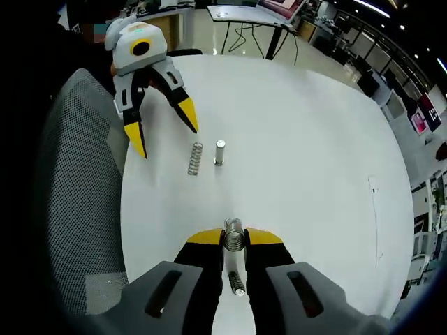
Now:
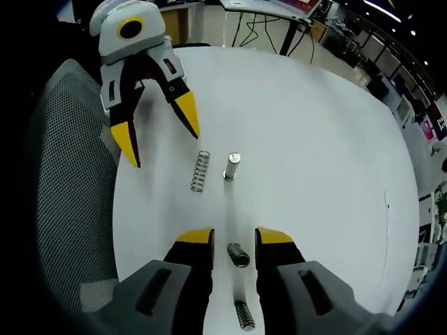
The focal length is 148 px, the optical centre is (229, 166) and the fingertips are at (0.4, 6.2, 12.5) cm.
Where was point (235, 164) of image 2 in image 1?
[222, 149]
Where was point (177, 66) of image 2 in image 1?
[178, 78]
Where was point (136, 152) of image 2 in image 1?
[144, 146]
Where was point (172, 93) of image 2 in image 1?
[175, 99]
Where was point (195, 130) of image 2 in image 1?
[195, 127]
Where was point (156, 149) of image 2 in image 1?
[159, 144]
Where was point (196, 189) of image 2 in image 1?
[192, 173]
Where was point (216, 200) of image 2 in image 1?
[209, 183]
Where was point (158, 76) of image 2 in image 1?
[163, 86]
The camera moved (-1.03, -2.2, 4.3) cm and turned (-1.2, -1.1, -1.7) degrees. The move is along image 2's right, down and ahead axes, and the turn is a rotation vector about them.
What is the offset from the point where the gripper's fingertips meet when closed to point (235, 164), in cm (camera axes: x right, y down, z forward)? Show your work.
In image 1: (222, 149)
Lens distortion: small
Corrected for the turn = (222, 149) rotated by (1.2, 1.1, 1.7) degrees = (225, 146)
Shift in y = 146 - 164 = -18 px
Pixels from centre = 146 - 166 = -20 px
Depth = (focal length * move down - pixels from centre * move ahead) / shift = (148 * (-2.2) - (-20) * 4.3) / (-18) = (-325.6 - (-86)) / (-18) = -239.6 / (-18) = 13.3 cm
Right of the camera = (x - centre x) * depth / focal length = (235 - 229) * 13.3 / 148 = 0.5 cm
Down from the camera = (y - centre y) * depth / focal length = (164 - 166) * 13.3 / 148 = -0.2 cm
Offset = (right, down, depth) - fingertips = (0.5, -0.2, 13.3) - (0.4, 6.2, 12.5) = (0.1, -6.4, 0.8) cm
Between the fingers? no
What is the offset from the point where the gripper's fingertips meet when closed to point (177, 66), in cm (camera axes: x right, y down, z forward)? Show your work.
In image 1: (178, 78)
Lens distortion: too large to triangulate
Estimated depth: about 13.1 cm
Right of the camera: about -5.7 cm
Down from the camera: about -11.1 cm
Offset = (right, down, depth) - fingertips = (-5.7, -11.1, 13.1) - (0.4, 6.2, 12.5) = (-6.1, -17.3, 0.6) cm
Between the fingers? no
